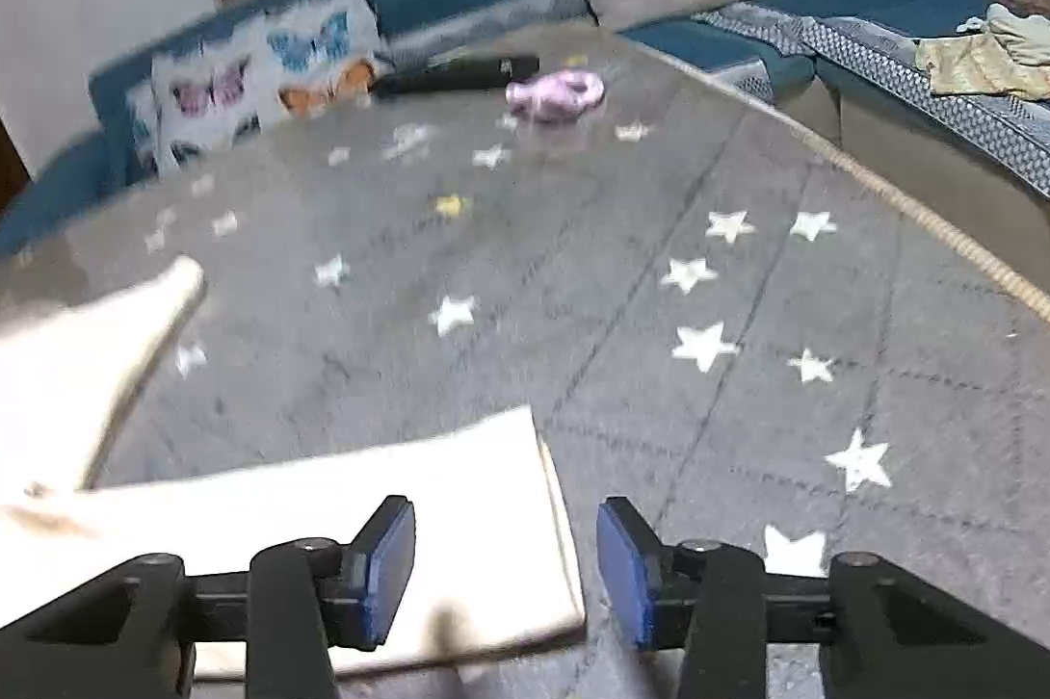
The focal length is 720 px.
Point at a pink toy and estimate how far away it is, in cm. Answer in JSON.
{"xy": [561, 96], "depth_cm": 43.9}
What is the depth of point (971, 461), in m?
0.176
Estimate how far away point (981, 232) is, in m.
1.051
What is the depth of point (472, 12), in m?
1.753
